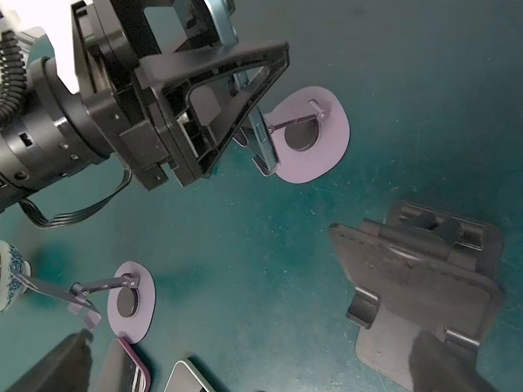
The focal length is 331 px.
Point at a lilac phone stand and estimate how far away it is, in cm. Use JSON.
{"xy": [316, 134], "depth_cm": 29.9}
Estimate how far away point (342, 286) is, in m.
0.27
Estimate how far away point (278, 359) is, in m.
0.28
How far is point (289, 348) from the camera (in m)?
0.28
